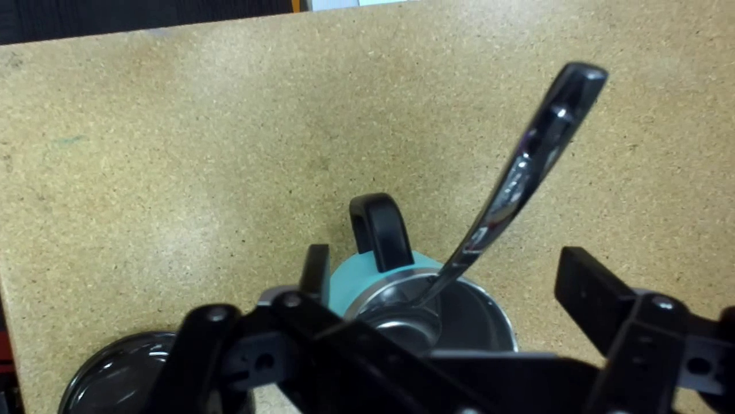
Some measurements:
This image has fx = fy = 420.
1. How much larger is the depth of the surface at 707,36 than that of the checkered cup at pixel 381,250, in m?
checkered cup not visible
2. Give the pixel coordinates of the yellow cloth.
no yellow cloth in view
3. Point to a metal spoon, then give the depth in m.
519,172, 0.133 m
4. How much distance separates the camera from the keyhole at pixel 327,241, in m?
keyhole not visible
